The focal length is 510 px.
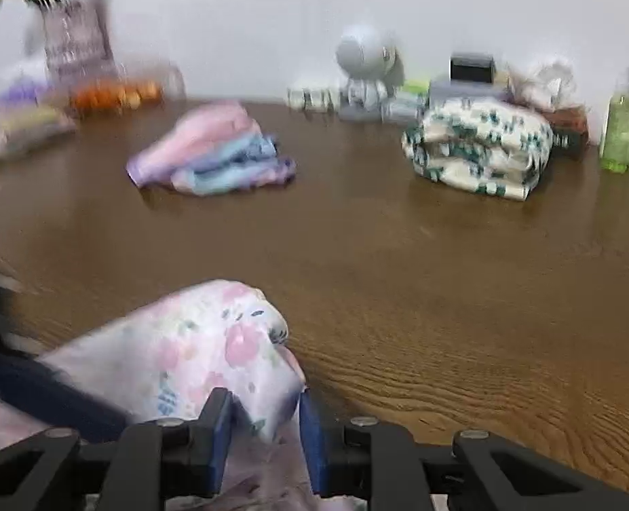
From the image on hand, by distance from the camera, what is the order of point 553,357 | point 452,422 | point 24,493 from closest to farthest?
point 24,493 < point 452,422 < point 553,357

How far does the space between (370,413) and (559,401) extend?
9.8cm

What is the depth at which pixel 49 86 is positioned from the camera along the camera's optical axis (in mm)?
885

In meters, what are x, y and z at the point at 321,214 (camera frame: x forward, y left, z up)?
(0.423, -0.006, 0.034)

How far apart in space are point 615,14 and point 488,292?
0.463 m

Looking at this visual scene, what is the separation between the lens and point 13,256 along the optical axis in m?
0.390

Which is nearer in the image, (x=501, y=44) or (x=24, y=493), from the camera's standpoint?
(x=24, y=493)

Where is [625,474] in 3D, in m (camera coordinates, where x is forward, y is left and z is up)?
(0.181, -0.143, -0.095)

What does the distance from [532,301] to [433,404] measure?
114 mm

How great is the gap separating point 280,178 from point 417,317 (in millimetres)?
239

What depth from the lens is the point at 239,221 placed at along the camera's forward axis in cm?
42.1

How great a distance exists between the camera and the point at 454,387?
24.1 cm

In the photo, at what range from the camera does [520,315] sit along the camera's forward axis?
28.9 cm

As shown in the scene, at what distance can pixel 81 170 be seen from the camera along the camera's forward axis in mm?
582

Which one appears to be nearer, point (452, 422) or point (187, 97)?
point (452, 422)

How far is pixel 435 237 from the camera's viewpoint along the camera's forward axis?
1.246 feet

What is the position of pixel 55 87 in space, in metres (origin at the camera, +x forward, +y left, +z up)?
(0.889, 0.514, 0.347)

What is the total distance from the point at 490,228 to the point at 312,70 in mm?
504

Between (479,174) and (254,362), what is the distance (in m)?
0.369

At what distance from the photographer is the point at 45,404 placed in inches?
5.63

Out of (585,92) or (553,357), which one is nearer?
(553,357)

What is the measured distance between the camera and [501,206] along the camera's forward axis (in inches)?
16.65

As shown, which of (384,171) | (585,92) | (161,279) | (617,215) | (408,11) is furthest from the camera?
(408,11)
